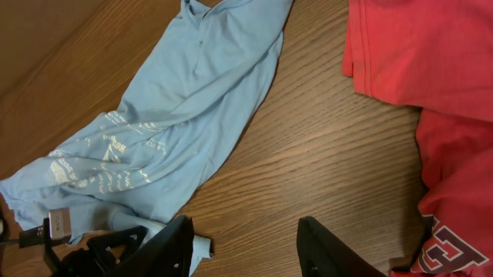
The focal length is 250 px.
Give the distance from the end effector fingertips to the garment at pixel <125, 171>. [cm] 36.6
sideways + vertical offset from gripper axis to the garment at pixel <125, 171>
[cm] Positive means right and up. -19.4, -14.8
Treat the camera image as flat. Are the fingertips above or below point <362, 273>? above
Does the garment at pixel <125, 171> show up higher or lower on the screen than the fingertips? higher
